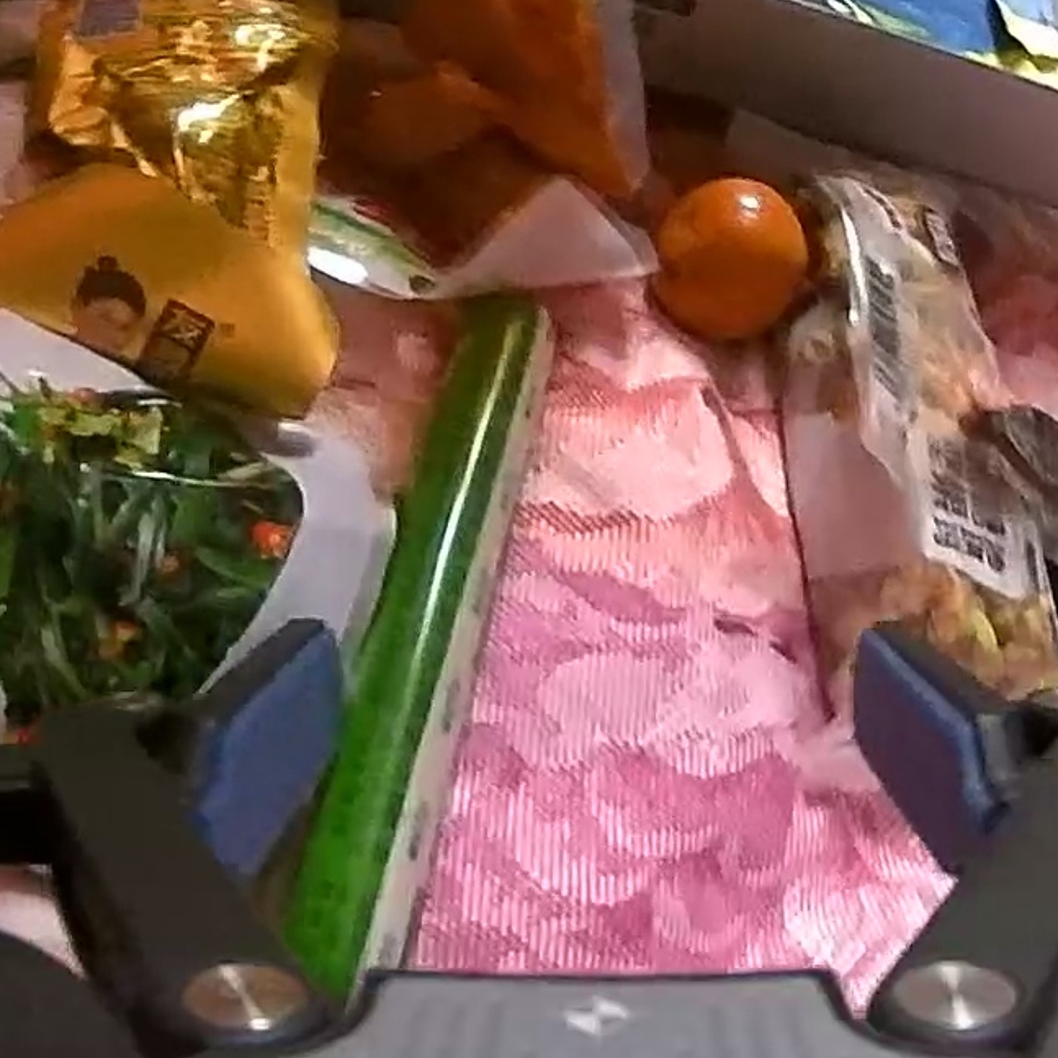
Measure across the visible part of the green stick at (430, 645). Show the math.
True size ~ 1.7 cm
Edge pixels: (363, 628), (476, 658)
Apparent size = sqrt((476 - 363)**2 + (658 - 628)**2) = 117 px
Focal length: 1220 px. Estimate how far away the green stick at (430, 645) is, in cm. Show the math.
Distance from the camera = focal length * true size / apparent size = 1220 * 1.7 / 117 = 17.7 cm
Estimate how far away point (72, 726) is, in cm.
9.0
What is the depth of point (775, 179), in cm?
28.6
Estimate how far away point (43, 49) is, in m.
0.217
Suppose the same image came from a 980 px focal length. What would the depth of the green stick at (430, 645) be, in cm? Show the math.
Distance from the camera = focal length * true size / apparent size = 980 * 1.7 / 117 = 14.2 cm
